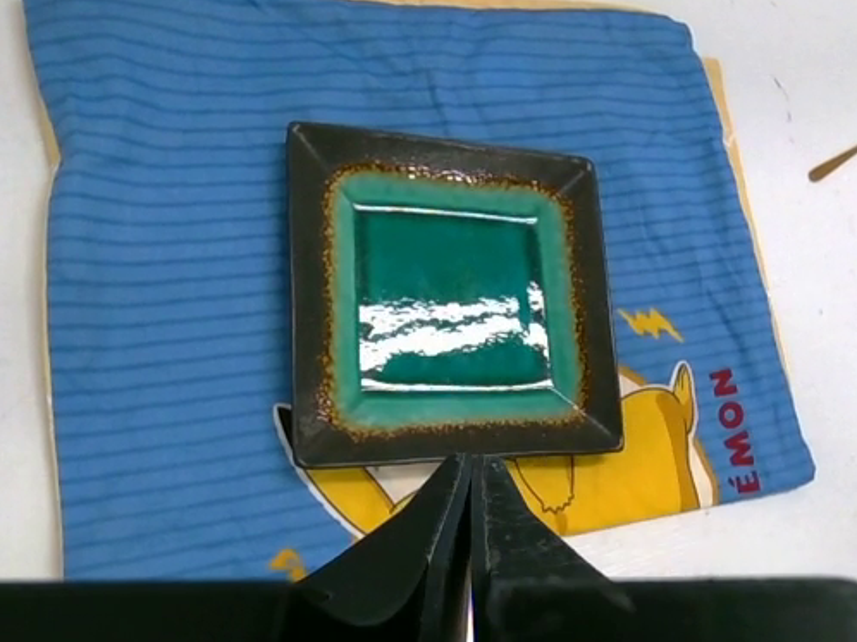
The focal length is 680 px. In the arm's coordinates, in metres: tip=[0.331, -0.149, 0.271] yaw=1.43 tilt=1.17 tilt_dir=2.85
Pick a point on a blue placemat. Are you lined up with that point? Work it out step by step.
Blue placemat: pixel (176, 83)
Spot straight below the gripper: (340, 530)
Error right in the picture: about -0.111 m
Error up in the picture: about 0.255 m
Picture right, in the arm's axes = (cos(yaw), sin(yaw)) = (cos(1.43), sin(1.43)) = (0.140, 0.990)
Picture up, in the arm's axes = (-sin(yaw), cos(yaw)) = (-0.990, 0.140)
Move = error right * picture right + error up * picture up = -0.111 * (0.140, 0.990) + 0.255 * (-0.990, 0.140) = (-0.268, -0.074) m
Target = tip + move = (0.331, -0.149) + (-0.268, -0.074) = (0.063, -0.223) m
Distance to move = sqrt((-0.268)^2 + (-0.074)^2) = 0.278 m
Lined up (within 0.02 m)? 0.278 >= 0.02, so no
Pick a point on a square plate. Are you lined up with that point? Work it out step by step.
Square plate: pixel (451, 307)
Spot straight below the gripper: (340, 530)
Error right in the picture: about 0.060 m
Error up in the picture: about 0.138 m
Picture right, in the arm's axes = (cos(yaw), sin(yaw)) = (cos(1.43), sin(1.43)) = (0.140, 0.990)
Picture up, in the arm's axes = (-sin(yaw), cos(yaw)) = (-0.990, 0.140)
Move = error right * picture right + error up * picture up = 0.060 * (0.140, 0.990) + 0.138 * (-0.990, 0.140) = (-0.128, 0.079) m
Target = tip + move = (0.331, -0.149) + (-0.128, 0.079) = (0.203, -0.070) m
Distance to move = sqrt((-0.128)^2 + 0.079^2) = 0.150 m
Lined up (within 0.02 m)? 0.150 >= 0.02, so no
